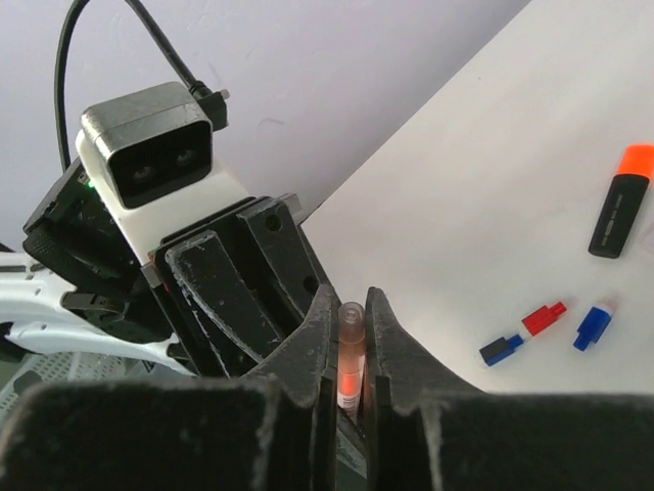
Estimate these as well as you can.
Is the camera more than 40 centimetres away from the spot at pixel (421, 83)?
yes
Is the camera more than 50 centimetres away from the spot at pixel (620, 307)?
no
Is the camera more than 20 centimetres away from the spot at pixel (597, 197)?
yes
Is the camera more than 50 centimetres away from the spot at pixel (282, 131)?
yes
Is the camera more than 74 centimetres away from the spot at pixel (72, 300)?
no
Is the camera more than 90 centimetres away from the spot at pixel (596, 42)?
no
